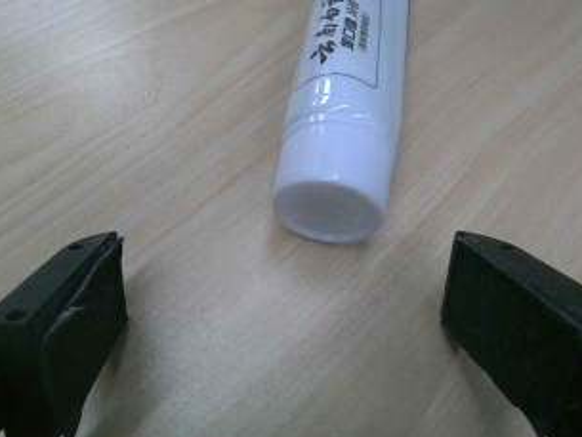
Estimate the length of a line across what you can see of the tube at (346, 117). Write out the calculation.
Physical span ≈ 2.9 cm
Edges: (288, 108), (400, 126)
Span in the image = √((400 - 288)² + (126 - 108)²) = 113 px
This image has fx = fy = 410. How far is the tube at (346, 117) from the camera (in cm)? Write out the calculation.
Distance from the camera = focal length × physical span / span in the image = 410 × 2.9 / 113 = 10.5 cm
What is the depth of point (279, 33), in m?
0.15
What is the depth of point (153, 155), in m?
0.13
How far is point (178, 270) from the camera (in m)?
0.11
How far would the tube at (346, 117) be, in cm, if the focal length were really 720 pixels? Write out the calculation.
Distance from the camera = focal length × physical span / span in the image = 720 × 2.9 / 113 = 18.5 cm
